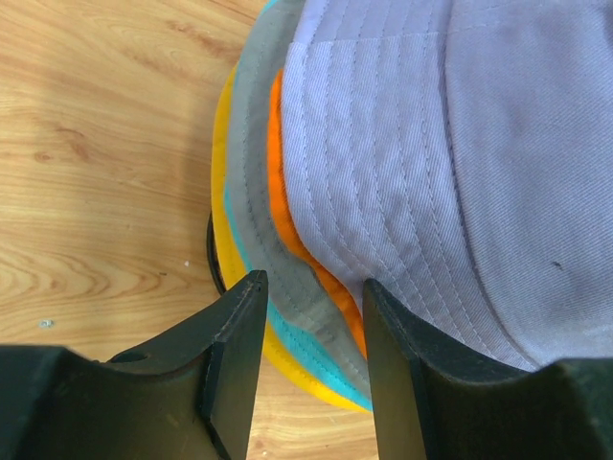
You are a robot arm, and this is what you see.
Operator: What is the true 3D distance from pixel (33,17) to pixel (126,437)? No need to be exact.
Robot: 296 mm
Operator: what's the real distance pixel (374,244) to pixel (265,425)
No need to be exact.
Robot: 194 mm
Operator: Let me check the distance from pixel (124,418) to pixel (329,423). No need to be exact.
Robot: 283 mm
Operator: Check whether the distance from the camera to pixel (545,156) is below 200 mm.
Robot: Yes
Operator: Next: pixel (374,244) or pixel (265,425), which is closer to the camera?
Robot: Pixel (374,244)
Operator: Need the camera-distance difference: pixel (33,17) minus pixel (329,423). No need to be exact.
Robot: -46 mm
